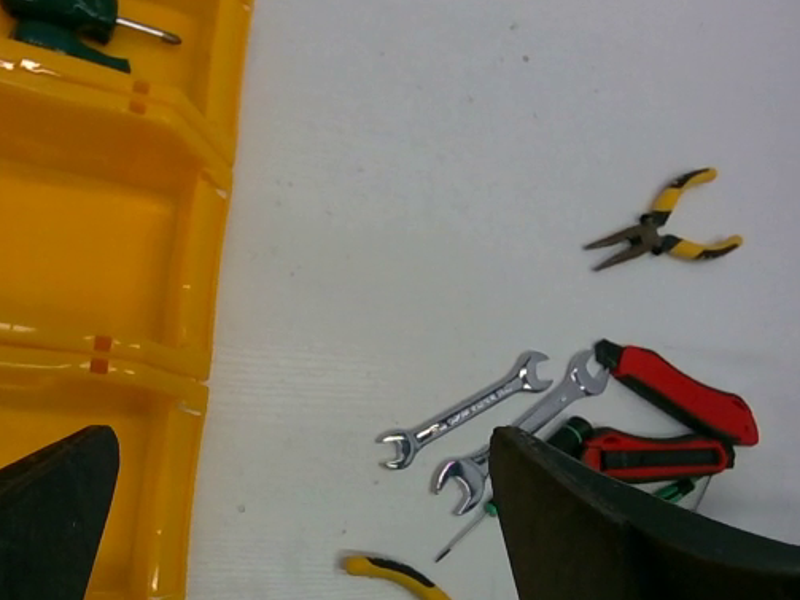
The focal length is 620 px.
Question: Horizontal alignment with the screwdriver seen at (69, 3) requires moving which way, left or right?
Answer: The side of the gripper that the screwdriver seen at (69, 3) is on is the left.

Question: Say the depth of the screwdriver seen at (69, 3).
Answer: The range from the camera to the screwdriver seen at (69, 3) is 32.3 cm.

